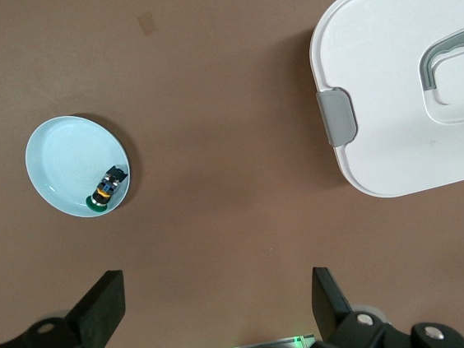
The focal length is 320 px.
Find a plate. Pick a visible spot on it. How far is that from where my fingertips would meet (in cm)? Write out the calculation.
Where the fingertips would meet: pixel (220, 274), depth ≈ 16.4 cm
Plate: pixel (71, 150), depth ≈ 55.3 cm
Ahead = object depth - fingertip depth = 55.3 - 16.4 = 38.9 cm
Right of the fingertips ≈ -28.3 cm
Down from the fingertips ≈ -6.8 cm
Straight-line distance = √(ahead² + right² + down²) = √(38.9² + (-28.3)² + (-6.8)²) = 48.6 cm
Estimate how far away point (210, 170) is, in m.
0.548
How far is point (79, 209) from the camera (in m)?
0.580
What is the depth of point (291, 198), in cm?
55.3
